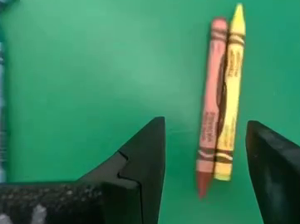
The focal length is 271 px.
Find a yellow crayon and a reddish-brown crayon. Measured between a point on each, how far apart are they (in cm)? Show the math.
Yellow crayon: at (229, 94), depth ≈ 12.4 cm
Reddish-brown crayon: at (208, 103), depth ≈ 12.3 cm
Gap across the image ≈ 1.0 cm
Depth gap = 12.4 − 12.3 = 0.1 cm
Distance = √(gap across the image² + depth gap²) = √(1.0² + 0.1²) = 1.0 cm
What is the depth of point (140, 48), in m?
0.129
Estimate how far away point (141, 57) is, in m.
0.129
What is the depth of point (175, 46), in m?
0.131
